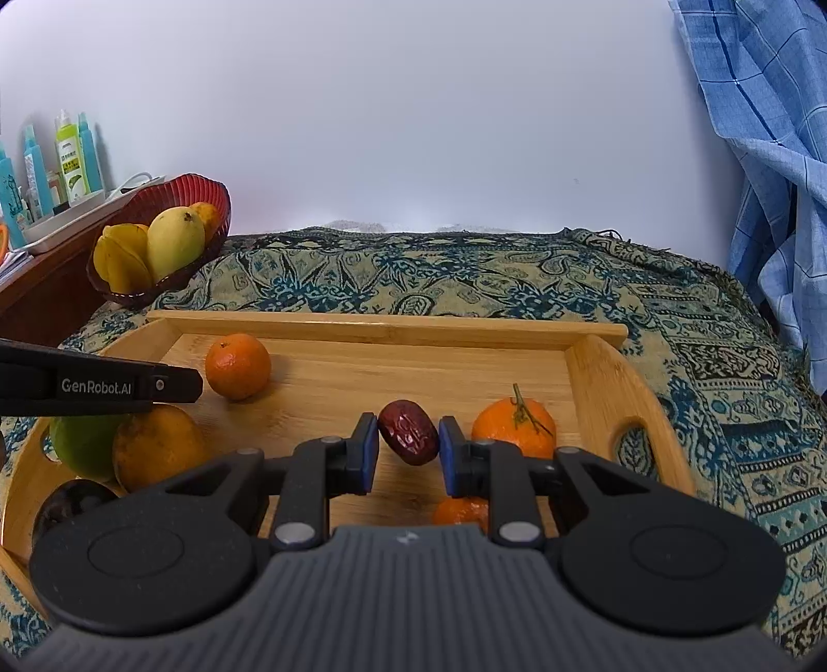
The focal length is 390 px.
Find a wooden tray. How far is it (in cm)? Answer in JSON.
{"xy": [340, 367], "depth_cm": 23.9}
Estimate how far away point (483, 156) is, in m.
0.49
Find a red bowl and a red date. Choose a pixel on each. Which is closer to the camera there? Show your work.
Red bowl: at (185, 189), depth ~ 46.2 cm
Red date: at (406, 428), depth ~ 14.0 cm
Compare the depths: 14.0 < 46.2
Closer: red date
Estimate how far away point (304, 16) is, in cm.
40.4
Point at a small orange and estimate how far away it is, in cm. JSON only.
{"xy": [236, 365], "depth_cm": 20.6}
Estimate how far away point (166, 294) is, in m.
0.34
